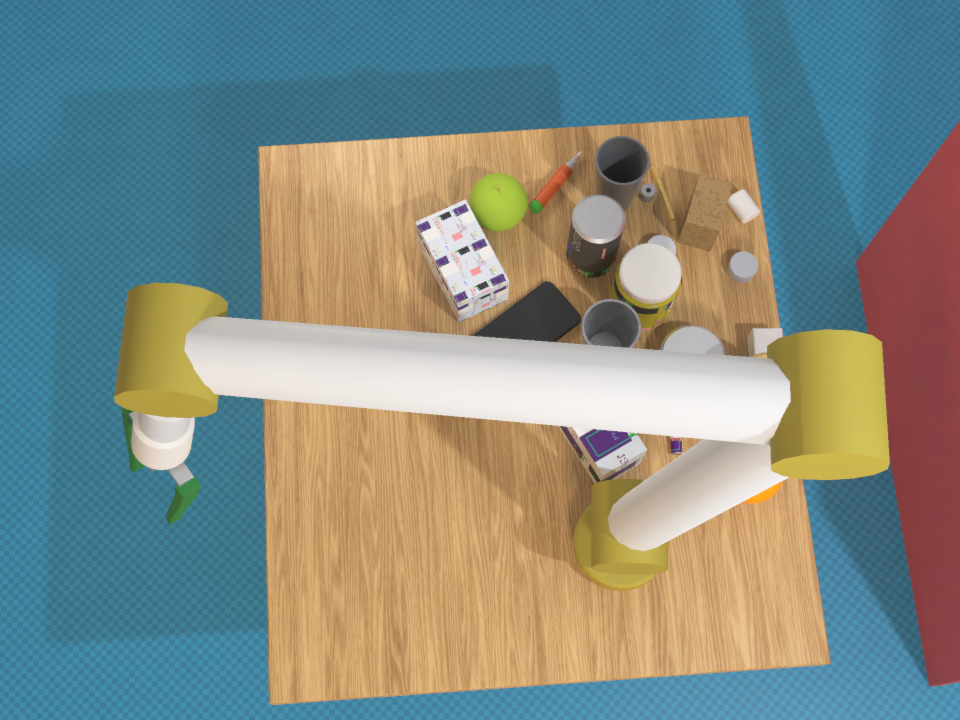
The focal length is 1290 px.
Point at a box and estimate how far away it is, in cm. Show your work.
Location: (462, 260)
Opposite edges: (437, 212), (487, 308)
Span in the image = √((487 − 437)² + (308 − 212)²) = 108 px
Physical span ≈ 13.8 cm
Distance = focal length × physical span / span in the image = 1290 × 13.8 / 108 = 164.8 cm
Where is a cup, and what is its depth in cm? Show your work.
Location: (620, 168)
Opposite edges: (605, 194), (633, 138)
Span in the image = √((633 − 605)² + (194 − 138)²) = 63 px
Physical span ≈ 7.9 cm
Distance = focal length × physical span / span in the image = 1290 × 7.9 / 63 = 161.8 cm
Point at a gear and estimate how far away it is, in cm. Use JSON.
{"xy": [647, 193], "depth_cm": 170.7}
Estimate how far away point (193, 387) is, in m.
1.067
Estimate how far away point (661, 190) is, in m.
1.719
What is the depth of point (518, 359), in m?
1.008
